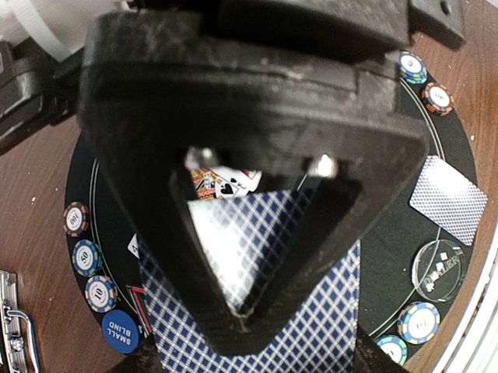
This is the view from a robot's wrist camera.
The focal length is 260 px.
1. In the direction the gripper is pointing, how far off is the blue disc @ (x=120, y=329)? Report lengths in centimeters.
Roughly 8.0 cm.
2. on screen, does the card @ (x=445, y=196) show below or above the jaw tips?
Above.
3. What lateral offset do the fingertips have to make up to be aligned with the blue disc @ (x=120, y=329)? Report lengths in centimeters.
14.2 cm to the left.
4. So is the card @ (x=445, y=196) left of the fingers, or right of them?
Right.
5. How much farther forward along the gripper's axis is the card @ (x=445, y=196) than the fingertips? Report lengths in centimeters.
Roughly 13.7 cm.
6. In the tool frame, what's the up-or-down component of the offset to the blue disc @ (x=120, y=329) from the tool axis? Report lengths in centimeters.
13.3 cm down.
